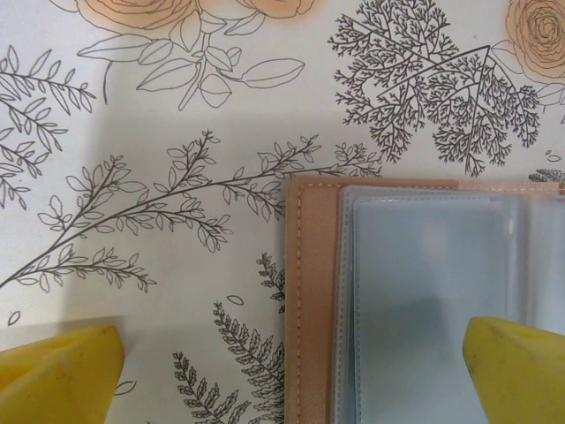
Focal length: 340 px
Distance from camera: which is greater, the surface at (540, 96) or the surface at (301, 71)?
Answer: the surface at (540, 96)
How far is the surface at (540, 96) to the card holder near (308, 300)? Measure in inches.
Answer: 4.6 inches
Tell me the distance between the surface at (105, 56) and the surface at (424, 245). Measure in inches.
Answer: 4.4 inches
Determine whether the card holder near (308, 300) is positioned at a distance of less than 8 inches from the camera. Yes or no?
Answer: yes
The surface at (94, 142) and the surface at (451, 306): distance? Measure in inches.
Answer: 4.8 inches
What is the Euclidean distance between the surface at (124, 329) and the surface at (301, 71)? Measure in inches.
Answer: 3.7 inches
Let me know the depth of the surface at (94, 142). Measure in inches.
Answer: 3.7 inches
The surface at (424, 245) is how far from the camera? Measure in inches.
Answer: 4.5 inches
